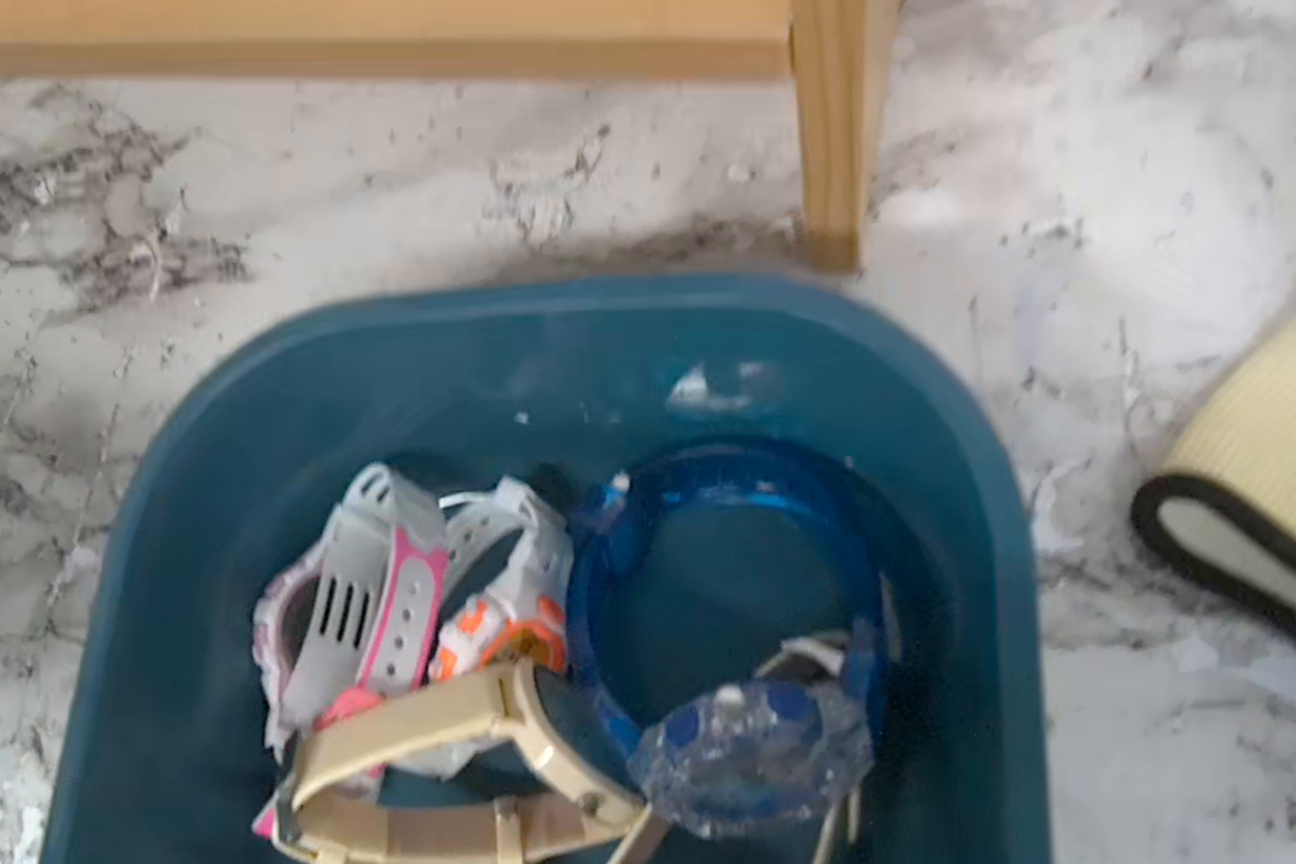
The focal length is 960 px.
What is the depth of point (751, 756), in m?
0.162
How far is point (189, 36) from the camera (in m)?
0.201
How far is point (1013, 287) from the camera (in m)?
0.218
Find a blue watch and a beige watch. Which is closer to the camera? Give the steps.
Blue watch: at (751, 756), depth ≈ 16.2 cm
Beige watch: at (486, 708), depth ≈ 18.5 cm
Comparison: 16.2 < 18.5
Closer to the camera: blue watch
